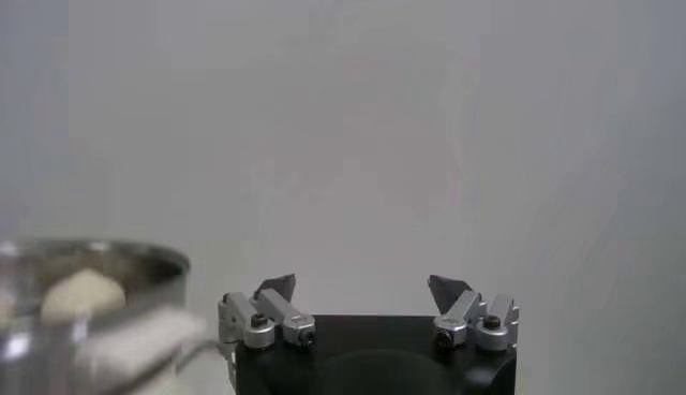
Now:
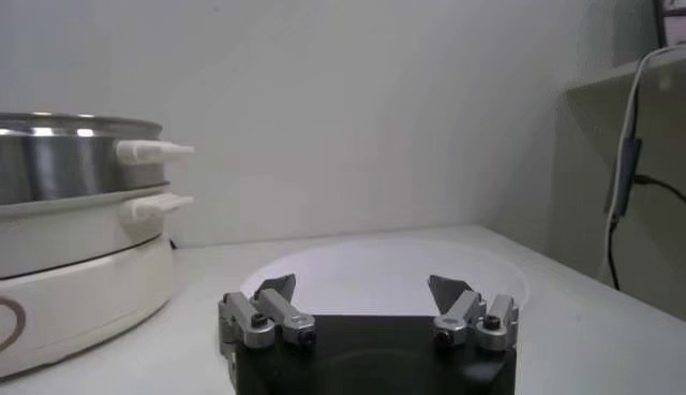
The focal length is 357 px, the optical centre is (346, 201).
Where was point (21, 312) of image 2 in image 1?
out of view
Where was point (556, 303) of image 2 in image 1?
out of view
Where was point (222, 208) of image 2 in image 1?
hidden
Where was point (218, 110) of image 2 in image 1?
[306, 228]
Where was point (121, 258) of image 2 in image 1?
out of view
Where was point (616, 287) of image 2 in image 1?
out of view
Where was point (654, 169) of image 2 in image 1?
out of view
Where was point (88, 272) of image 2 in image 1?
out of view
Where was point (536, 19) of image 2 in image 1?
out of view
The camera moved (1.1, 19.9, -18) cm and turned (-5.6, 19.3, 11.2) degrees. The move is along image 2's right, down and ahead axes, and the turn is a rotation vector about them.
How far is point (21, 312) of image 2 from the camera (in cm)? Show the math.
In image 1: out of view, so can't triangulate
Depth ≈ 29.1 cm
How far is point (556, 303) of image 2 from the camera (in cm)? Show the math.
In image 1: out of view, so can't triangulate
Depth ≈ 36.9 cm
